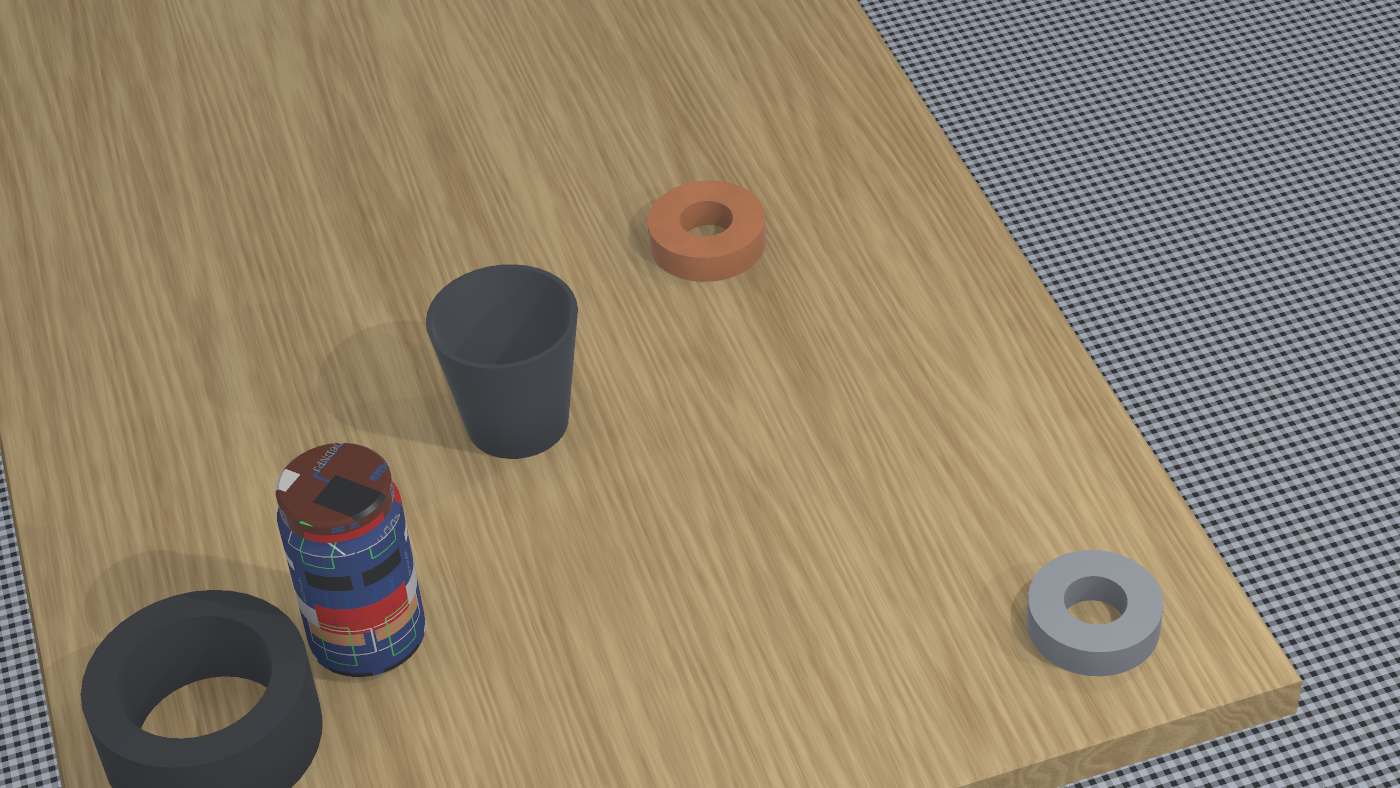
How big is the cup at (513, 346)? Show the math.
Physical size ≈ 10.5 cm
Endpoints: (482, 268), (553, 445)
Apparent size = √((553 - 482)² + (445 - 268)²) = 191 px
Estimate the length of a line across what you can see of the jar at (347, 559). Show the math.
Physical size ≈ 5.9 cm
Endpoints: (291, 574), (409, 545)
Apparent size = √((409 - 291)² + (574 - 545)²) = 122 px
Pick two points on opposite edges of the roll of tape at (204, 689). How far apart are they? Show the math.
Physical size ≈ 11.4 cm
Endpoints: (81, 689), (315, 689)
Apparent size = 315 - 81 = 234 px
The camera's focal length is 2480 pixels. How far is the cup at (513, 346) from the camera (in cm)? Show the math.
Depth = focal length · physical size / apparent size = 2480 · 10.5 / 191 = 136.3 cm
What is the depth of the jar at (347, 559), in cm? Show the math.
Depth = focal length · physical size / apparent size = 2480 · 5.9 / 122 = 119.9 cm
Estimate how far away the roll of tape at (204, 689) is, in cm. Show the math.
Depth = focal length · physical size / apparent size = 2480 · 11.4 / 234 = 120.8 cm
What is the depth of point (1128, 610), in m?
1.25
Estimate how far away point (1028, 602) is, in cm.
125.4
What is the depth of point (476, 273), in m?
1.36
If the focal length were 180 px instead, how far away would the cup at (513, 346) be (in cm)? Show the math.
Depth = focal length · physical size / apparent size = 180 · 10.5 / 191 = 9.9 cm
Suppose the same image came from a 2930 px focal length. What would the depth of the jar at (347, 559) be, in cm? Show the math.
Depth = focal length · physical size / apparent size = 2930 · 5.9 / 122 = 141.7 cm
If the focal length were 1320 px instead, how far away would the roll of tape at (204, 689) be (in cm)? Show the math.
Depth = focal length · physical size / apparent size = 1320 · 11.4 / 234 = 64.3 cm
